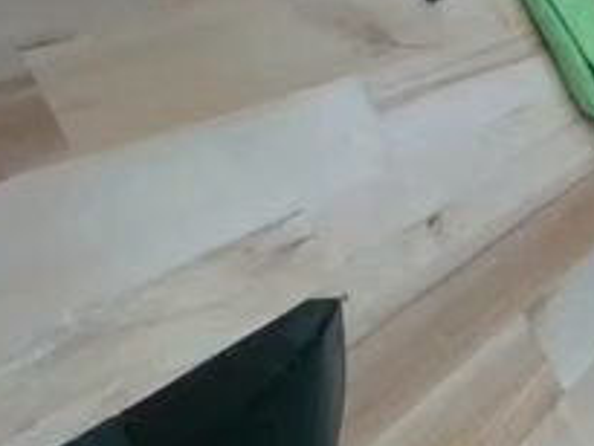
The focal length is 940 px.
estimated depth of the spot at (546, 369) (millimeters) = 435
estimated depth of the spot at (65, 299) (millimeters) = 293
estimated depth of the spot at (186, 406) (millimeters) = 81
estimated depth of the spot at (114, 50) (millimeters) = 340
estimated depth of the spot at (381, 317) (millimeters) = 376
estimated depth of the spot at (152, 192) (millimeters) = 327
